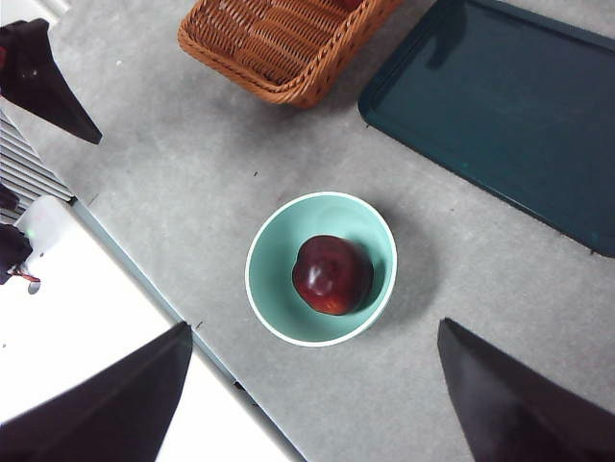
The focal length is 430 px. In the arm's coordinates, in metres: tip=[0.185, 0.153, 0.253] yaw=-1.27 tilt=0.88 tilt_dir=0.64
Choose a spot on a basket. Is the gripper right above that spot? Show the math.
Basket: at (280, 43)
Spot straight below the gripper: (430, 396)
Error right in the image ≈ -0.119 m
Error up in the image ≈ 0.362 m
Image right, in the arm's axes = (cos(yaw), sin(yaw)) = (cos(-1.27), sin(-1.27)) = (0.296, -0.955)
Image up, in the arm's axes = (-sin(yaw), cos(yaw)) = (0.955, 0.296)
Move = error right * image right + error up * image up = -0.119 * (0.296, -0.955) + 0.362 * (0.955, 0.296) = (0.310, 0.221) m
Goal = tip + move = (0.185, 0.153) + (0.310, 0.221) = (0.495, 0.374) m
Length of the move = sqrt(0.310^2 + 0.221^2) = 0.381 m
Lined up (within 0.02 m)? 0.381 >= 0.02, so no
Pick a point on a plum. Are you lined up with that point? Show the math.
Plum: at (332, 274)
Spot straight below the gripper: (430, 396)
Error right in the image ≈ -0.053 m
Error up in the image ≈ 0.078 m
Image right, in the arm's axes = (cos(yaw), sin(yaw)) = (cos(-1.27), sin(-1.27)) = (0.296, -0.955)
Image up, in the arm's axes = (-sin(yaw), cos(yaw)) = (0.955, 0.296)
Move = error right * image right + error up * image up = -0.053 * (0.296, -0.955) + 0.078 * (0.955, 0.296) = (0.059, 0.074) m
Goal = tip + move = (0.185, 0.153) + (0.059, 0.074) = (0.244, 0.227) m
Length of the move = sqrt(0.059^2 + 0.074^2) = 0.095 m
Lined up (within 0.02 m)? 0.095 >= 0.02, so no
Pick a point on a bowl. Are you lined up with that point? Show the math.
Bowl: at (274, 250)
Spot straight below the gripper: (430, 396)
Error right in the image ≈ -0.108 m
Error up in the image ≈ 0.110 m
Image right, in the arm's axes = (cos(yaw), sin(yaw)) = (cos(-1.27), sin(-1.27)) = (0.296, -0.955)
Image up, in the arm's axes = (-sin(yaw), cos(yaw)) = (0.955, 0.296)
Move = error right * image right + error up * image up = -0.108 * (0.296, -0.955) + 0.110 * (0.955, 0.296) = (0.073, 0.136) m
Goal = tip + move = (0.185, 0.153) + (0.073, 0.136) = (0.258, 0.289) m
Length of the move = sqrt(0.073^2 + 0.136^2) = 0.154 m
Lined up (within 0.02 m)? 0.154 >= 0.02, so no
